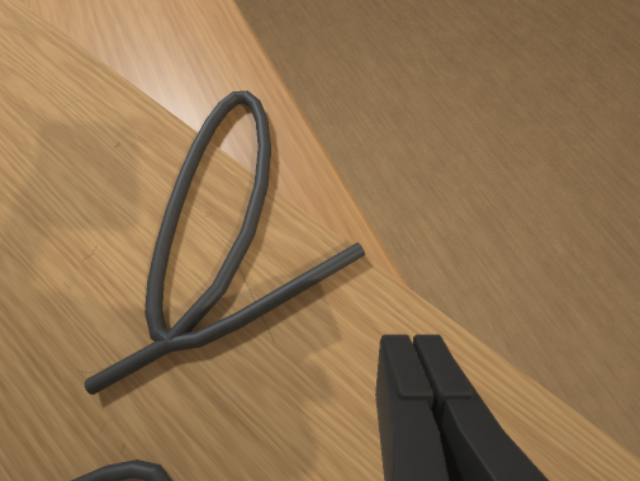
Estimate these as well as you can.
Q1. in the picture how much farther away the spot at column 364, row 127 is than the spot at column 186, row 206
Give it in mm. Leave out the unit.
A1. 1085

Q2. For the spot at column 486, row 100 and the spot at column 77, row 396, how much farther from the camera is the first? Give it in mm. Leave out the unit.
A2. 1132

Q3. Camera-to-spot at column 103, row 201 range? Give it in mm. Leave out the unit.
A3. 139

Q4. Estimate the true distance between the spot at column 157, row 105 and the spot at column 486, row 100. Give it in mm. Leave out the unit.
A4. 1381

Q5. how far away is the spot at column 157, row 105 from the camera in this shot
Give it in mm. Leave out the unit.
A5. 157

Q6. What distance separates the spot at column 8, row 128 from the camera? Give it in mm. Leave out the unit.
A6. 156

Q7. Estimate how far the spot at column 364, row 127 lies from the spot at column 77, row 396 in the physical scene. Give it in mm. Leave out the unit.
A7. 1234

